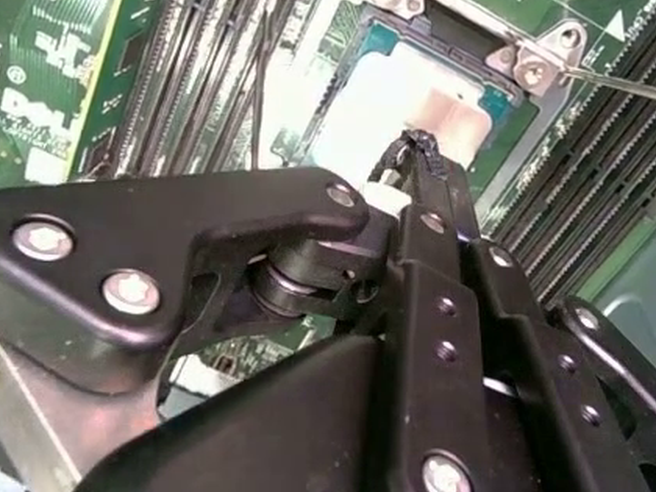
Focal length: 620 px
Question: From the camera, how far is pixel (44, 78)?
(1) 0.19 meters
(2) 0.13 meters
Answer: (1)

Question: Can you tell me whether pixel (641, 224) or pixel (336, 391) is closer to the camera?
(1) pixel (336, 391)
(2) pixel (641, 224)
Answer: (1)

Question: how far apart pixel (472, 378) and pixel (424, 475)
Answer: 0.02 meters

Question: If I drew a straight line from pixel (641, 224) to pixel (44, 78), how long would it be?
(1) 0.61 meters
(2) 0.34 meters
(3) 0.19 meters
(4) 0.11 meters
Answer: (3)

